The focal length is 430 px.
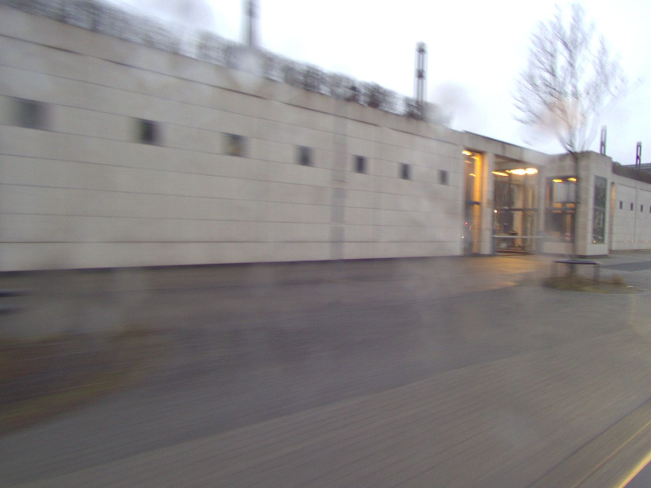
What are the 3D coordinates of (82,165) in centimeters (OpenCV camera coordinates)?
(-563, -178, 1039)

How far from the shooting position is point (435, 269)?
1349cm

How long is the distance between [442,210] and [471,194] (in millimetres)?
2574

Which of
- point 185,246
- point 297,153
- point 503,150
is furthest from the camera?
point 503,150

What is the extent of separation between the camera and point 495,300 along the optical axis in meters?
8.37

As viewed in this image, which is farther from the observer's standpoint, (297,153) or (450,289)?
(297,153)

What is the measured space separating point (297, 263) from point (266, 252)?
110 cm

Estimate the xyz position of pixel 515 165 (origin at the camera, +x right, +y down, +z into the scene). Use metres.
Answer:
(11.53, -4.60, 25.40)

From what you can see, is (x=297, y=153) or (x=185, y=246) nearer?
(x=185, y=246)

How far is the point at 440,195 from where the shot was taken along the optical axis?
18.2 m

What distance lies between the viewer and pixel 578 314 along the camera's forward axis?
24.3 feet

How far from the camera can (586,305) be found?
825 cm

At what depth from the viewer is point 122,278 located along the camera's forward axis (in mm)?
9665

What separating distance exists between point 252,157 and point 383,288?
595 centimetres

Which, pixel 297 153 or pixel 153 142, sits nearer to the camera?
pixel 153 142

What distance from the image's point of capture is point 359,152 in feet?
50.7

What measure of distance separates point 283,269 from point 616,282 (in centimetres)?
944

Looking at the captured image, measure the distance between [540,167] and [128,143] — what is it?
21.8 m

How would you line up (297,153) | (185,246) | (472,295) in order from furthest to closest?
(297,153), (185,246), (472,295)

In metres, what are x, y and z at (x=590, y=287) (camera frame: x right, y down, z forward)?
(6.64, 1.06, 10.45)

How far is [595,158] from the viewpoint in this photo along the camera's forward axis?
2196cm

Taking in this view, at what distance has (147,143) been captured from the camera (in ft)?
36.9

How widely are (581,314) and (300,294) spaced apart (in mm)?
5101
